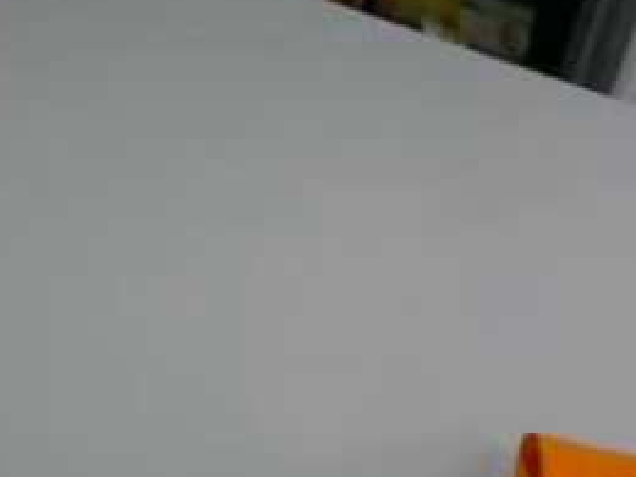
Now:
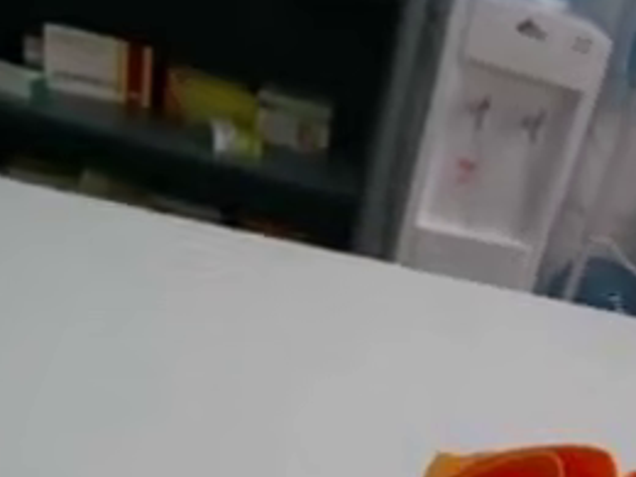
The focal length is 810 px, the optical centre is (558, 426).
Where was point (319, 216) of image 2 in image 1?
hidden
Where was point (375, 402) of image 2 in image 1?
out of view
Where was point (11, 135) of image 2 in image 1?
hidden
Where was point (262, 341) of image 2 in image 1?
[591, 171]
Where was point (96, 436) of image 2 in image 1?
[479, 225]
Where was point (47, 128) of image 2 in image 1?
hidden
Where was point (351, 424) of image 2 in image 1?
out of view
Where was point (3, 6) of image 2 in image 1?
out of view
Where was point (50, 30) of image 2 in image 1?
out of view
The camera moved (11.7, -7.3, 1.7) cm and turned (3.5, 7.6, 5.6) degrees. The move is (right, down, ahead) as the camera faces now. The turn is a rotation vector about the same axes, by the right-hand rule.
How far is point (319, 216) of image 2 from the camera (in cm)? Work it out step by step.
Same point in image 1: hidden, so can't triangulate
Depth: about 182.7 cm
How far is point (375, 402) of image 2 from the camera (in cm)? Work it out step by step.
Same point in image 1: out of view, so can't triangulate
Depth: about 46.9 cm
